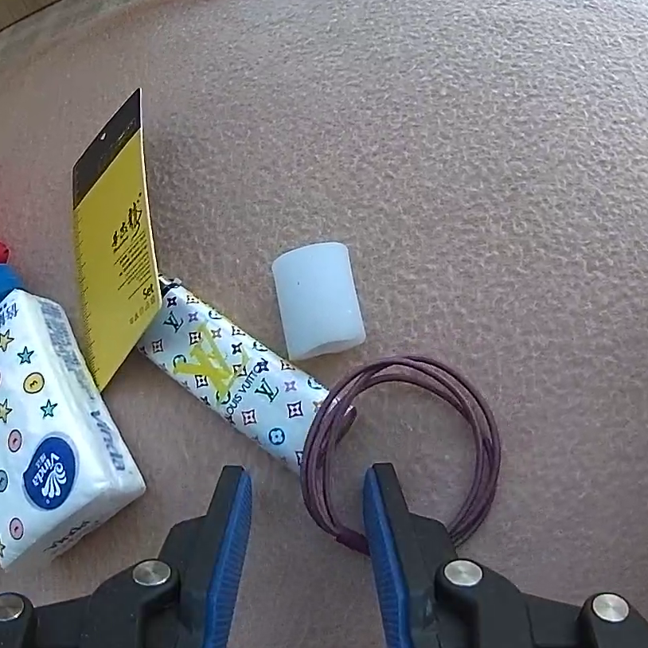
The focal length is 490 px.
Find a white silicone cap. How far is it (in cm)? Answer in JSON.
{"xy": [318, 300], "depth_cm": 12.9}
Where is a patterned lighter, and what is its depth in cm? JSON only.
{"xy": [236, 392], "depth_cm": 12.9}
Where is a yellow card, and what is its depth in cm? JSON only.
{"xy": [117, 264], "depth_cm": 14.2}
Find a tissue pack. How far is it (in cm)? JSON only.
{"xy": [35, 431], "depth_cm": 12.1}
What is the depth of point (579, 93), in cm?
13.4
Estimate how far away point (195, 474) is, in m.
0.14
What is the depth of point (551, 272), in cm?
12.6
